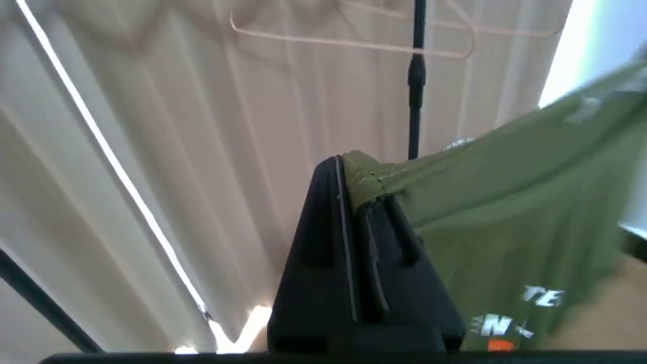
**Could you estimate how far the surface at x=77, y=138 is from the camera? [centimeters]**
58.0 centimetres.

**how far apart the surface at x=45, y=42 and the surface at x=77, y=138
[centimeters]**
15.7 centimetres.

**Tell me how much more distant the surface at x=464, y=35 is than the surface at x=216, y=59. [centimeters]**
27.0 centimetres.

**In this picture, how far from the camera is the surface at x=278, y=236? [centimeters]**
96.4 centimetres.

**Work out whether the surface at x=390, y=151 or the surface at x=45, y=42 is the more distant one.**
The surface at x=390, y=151.

**What distance separates the surface at x=380, y=47 from the camera? [centimeters]**
80.5 centimetres.

